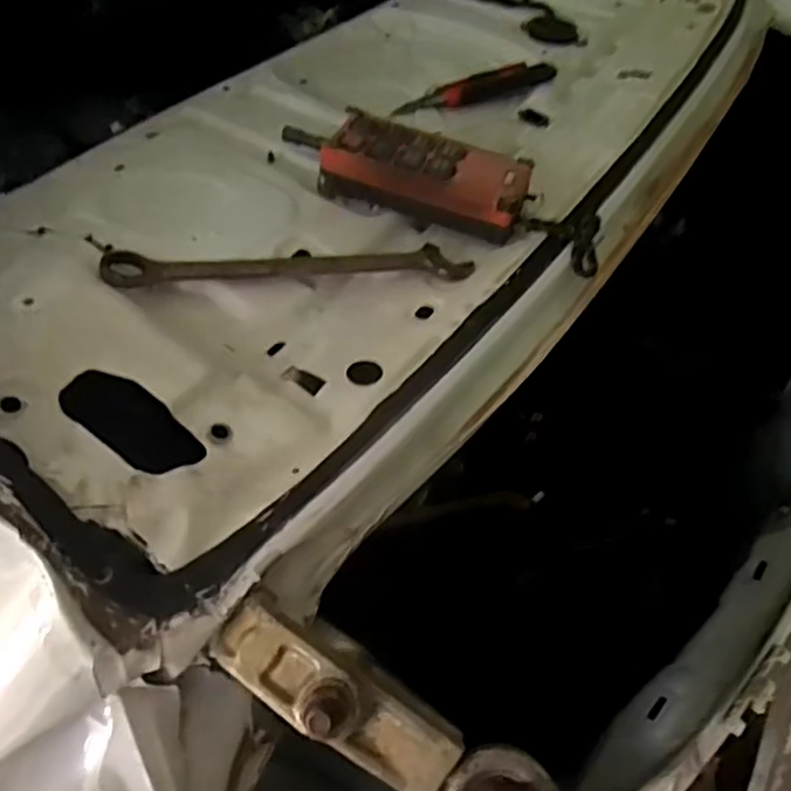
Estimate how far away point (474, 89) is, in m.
0.742
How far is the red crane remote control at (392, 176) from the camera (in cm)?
59.2
